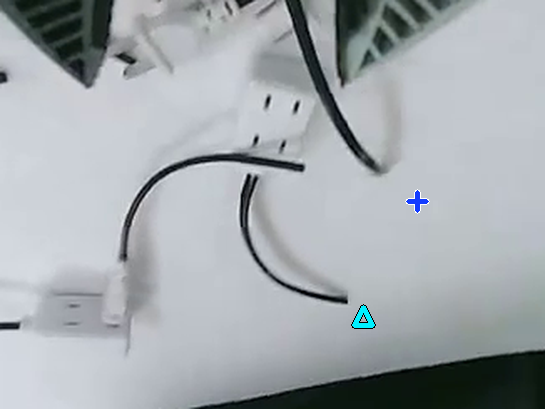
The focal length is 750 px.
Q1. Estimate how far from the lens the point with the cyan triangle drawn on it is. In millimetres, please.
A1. 461

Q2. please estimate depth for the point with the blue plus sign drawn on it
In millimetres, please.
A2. 397

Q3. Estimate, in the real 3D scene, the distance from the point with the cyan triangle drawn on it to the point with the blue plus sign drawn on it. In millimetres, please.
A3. 98

